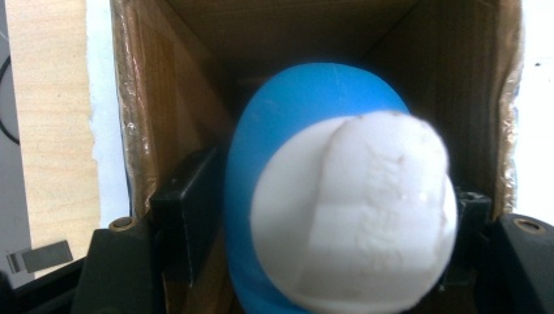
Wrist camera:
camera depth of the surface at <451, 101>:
9.3 cm
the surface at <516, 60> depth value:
6.7 cm
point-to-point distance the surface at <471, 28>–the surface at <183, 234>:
9.8 cm
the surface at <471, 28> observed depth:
8.2 cm
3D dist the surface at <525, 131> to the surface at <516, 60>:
21.9 cm
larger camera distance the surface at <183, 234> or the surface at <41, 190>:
the surface at <41, 190>
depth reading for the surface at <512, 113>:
7.3 cm
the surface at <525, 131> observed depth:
23.0 cm
